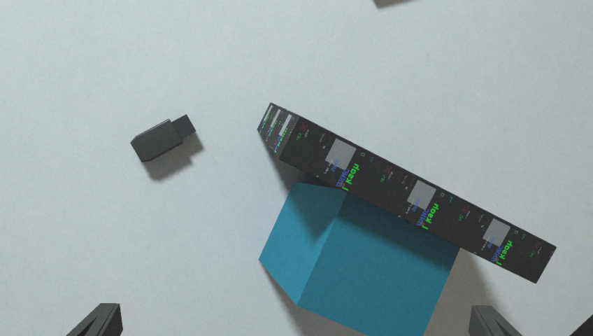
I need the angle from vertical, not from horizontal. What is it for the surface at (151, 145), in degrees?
90

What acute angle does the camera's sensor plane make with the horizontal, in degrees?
13

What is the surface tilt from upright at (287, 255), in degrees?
0

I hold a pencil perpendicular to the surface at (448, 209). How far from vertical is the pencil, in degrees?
10

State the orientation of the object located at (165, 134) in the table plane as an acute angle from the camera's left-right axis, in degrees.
30

